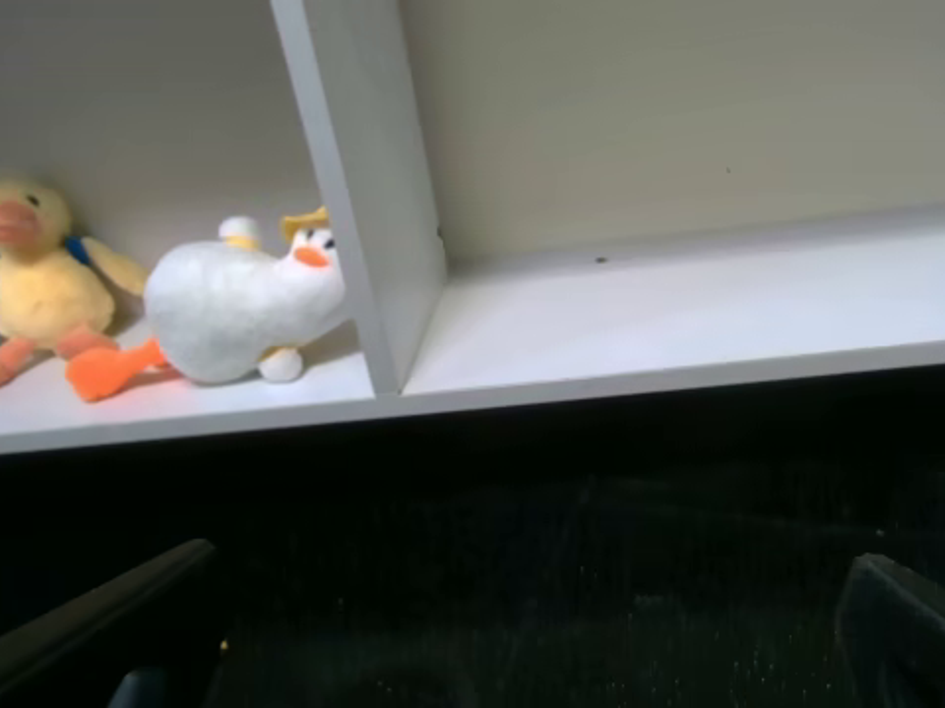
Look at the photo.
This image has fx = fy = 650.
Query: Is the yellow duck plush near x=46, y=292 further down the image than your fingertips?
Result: No.
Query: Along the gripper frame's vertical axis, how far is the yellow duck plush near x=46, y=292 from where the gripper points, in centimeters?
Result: Move the gripper 7.7cm down.
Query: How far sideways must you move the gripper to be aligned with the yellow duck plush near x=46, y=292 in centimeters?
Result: I'd say 30.8cm to the left.
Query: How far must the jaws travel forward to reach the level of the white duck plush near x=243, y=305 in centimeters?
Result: About 22.6cm, forward only.
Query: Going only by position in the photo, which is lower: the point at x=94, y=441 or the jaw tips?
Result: In the photo, the jaw tips appear lower than the point at x=94, y=441.
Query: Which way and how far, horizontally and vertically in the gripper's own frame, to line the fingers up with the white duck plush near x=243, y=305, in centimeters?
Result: Move 15.3cm to the left and 5.7cm down.
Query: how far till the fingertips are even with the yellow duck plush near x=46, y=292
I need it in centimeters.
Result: I'd say 29.0cm.
